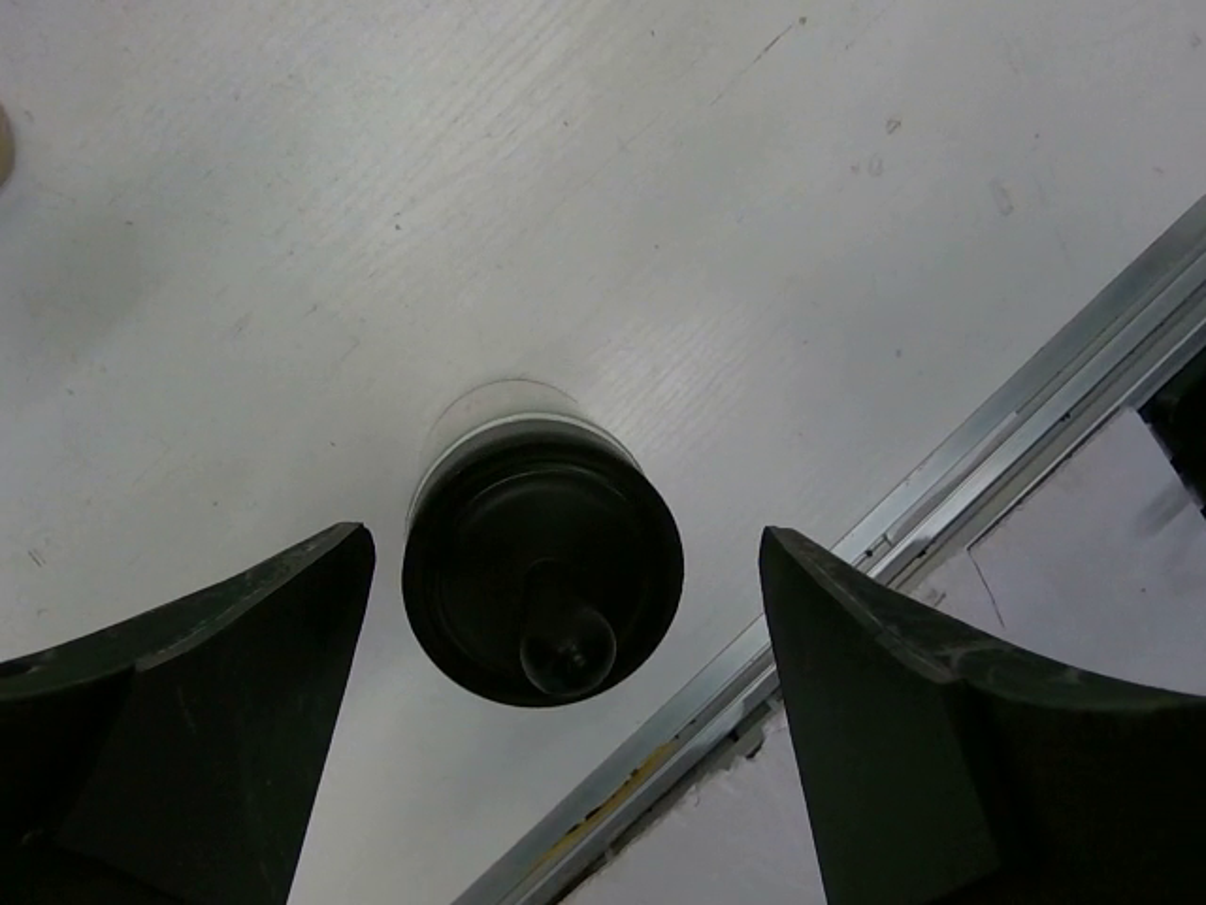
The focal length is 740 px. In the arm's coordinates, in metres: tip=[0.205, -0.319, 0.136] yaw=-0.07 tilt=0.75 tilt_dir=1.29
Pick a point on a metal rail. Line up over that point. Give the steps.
Metal rail: at (980, 472)
Where the gripper would land: (558, 536)
Gap right in the image ~ 0.187 m
Gap up in the image ~ -0.012 m (measured in the arm's xy plane; from this camera angle, the point appears above the landing spot)
Image right, in the arm's axes = (cos(yaw), sin(yaw)) = (cos(-0.07), sin(-0.07)) = (0.998, -0.070)
Image up, in the arm's axes = (-sin(yaw), cos(yaw)) = (0.070, 0.998)
Move = gap right * image right + gap up * image up = 0.187 * (0.998, -0.070) + (-0.012) * (0.070, 0.998) = (0.186, -0.025) m
New position = tip + move = (0.205, -0.319) + (0.186, -0.025) = (0.391, -0.344) m
Distance to move = sqrt(0.186**2 + (-0.025)**2) = 0.188 m
Lined up to begin with (within 0.02 m)? 0.188 >= 0.02, so no
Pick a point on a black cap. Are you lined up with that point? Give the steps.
Black cap: at (543, 566)
Where the gripper would land: (558, 536)
Gap right in the image ~ -0.004 m
Gap up in the image ~ -0.006 m
Image right, in the arm's axes = (cos(yaw), sin(yaw)) = (cos(-0.07), sin(-0.07)) = (0.998, -0.070)
Image up, in the arm's axes = (-sin(yaw), cos(yaw)) = (0.070, 0.998)
Move = gap right * image right + gap up * image up = -0.004 * (0.998, -0.070) + (-0.006) * (0.070, 0.998) = (-0.004, -0.006) m
New position = tip + move = (0.205, -0.319) + (-0.004, -0.006) = (0.201, -0.325) m
Distance to move = sqrt((-0.004)**2 + (-0.006)**2) = 0.007 m
Lined up (within 0.02 m)? 0.007 < 0.02, so yes
